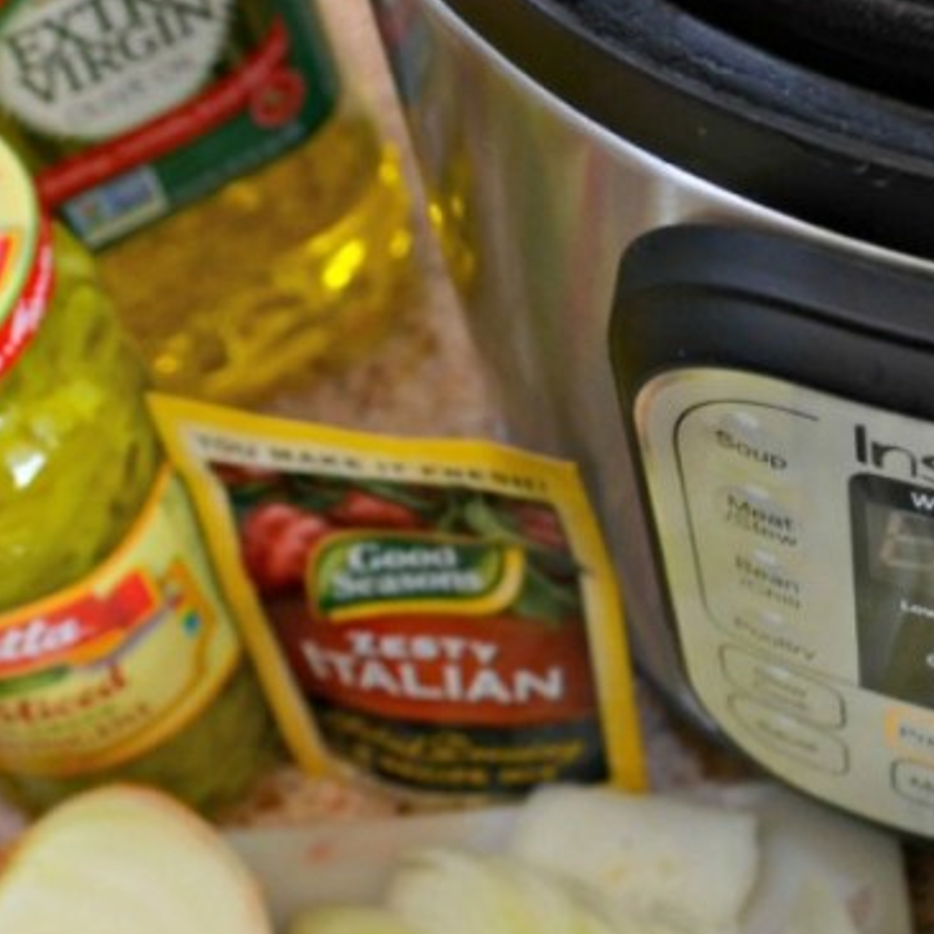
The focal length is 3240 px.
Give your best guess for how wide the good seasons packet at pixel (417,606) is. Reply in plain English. To fit around the good seasons packet at pixel (417,606), the fingers should spread 66 millimeters.
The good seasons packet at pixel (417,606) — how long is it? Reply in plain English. From one end to the other, the good seasons packet at pixel (417,606) is roughly 105 millimeters.
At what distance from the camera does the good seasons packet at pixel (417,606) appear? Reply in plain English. The good seasons packet at pixel (417,606) lies at roughly 553 millimeters from the camera.
